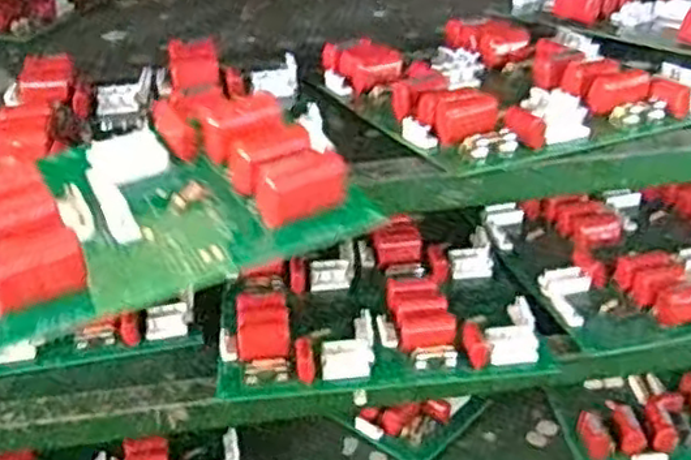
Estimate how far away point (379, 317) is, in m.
0.472
